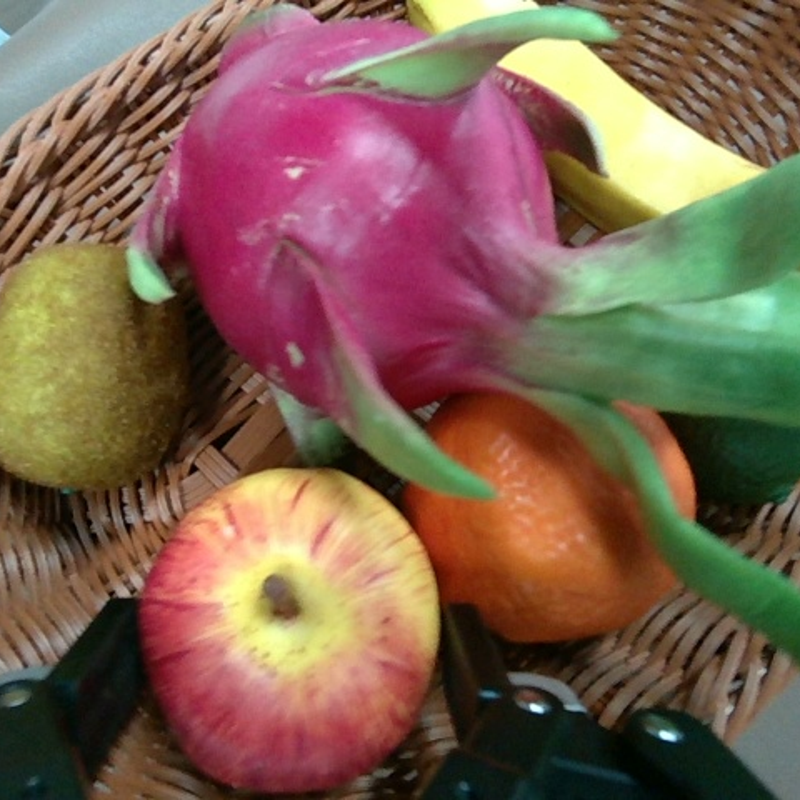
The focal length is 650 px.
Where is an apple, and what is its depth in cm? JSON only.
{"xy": [290, 624], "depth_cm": 13.4}
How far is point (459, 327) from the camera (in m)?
0.14
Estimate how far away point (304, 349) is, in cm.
14.4
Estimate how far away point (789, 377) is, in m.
0.12
